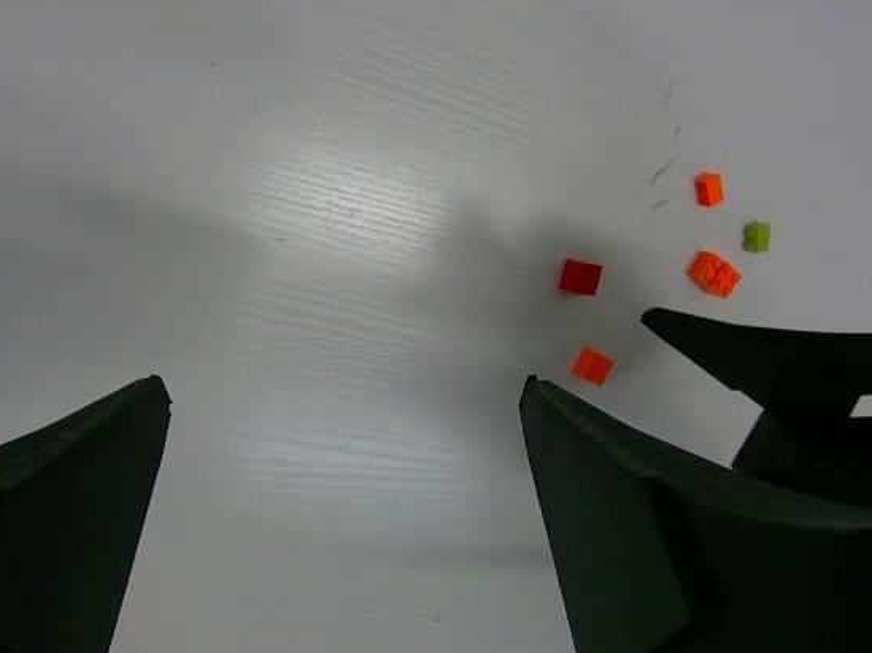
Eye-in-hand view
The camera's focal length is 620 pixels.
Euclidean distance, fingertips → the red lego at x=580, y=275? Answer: 20.2 cm
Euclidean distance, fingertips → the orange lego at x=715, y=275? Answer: 28.5 cm
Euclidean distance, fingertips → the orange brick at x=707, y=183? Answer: 27.6 cm
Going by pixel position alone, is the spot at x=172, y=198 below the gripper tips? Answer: no
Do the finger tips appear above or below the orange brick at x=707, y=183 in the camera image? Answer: below
